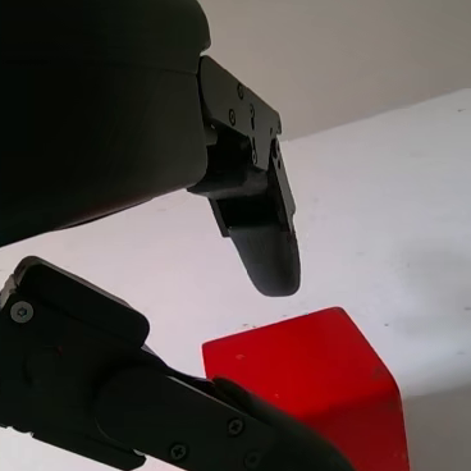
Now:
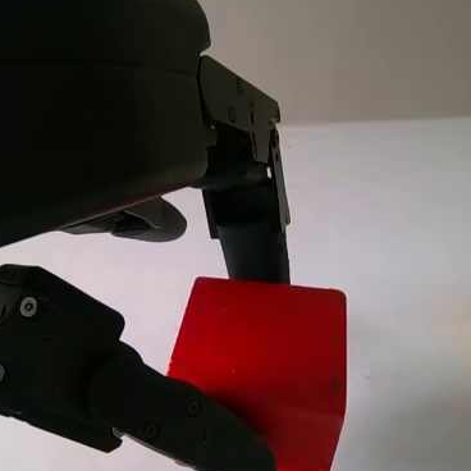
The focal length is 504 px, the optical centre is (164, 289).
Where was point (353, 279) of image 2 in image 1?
out of view
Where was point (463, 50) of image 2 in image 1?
out of view
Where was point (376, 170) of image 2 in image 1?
out of view
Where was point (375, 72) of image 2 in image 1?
out of view
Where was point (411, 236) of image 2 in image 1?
out of view
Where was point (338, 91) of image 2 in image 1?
out of view
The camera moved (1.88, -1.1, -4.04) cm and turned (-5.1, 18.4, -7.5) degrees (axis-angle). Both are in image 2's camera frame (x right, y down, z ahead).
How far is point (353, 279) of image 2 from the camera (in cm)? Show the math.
Match in image 1: out of view, so can't triangulate
Depth by eye: about 29.1 cm
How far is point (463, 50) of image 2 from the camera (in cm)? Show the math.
Match in image 1: out of view, so can't triangulate
Depth by eye: about 44.8 cm
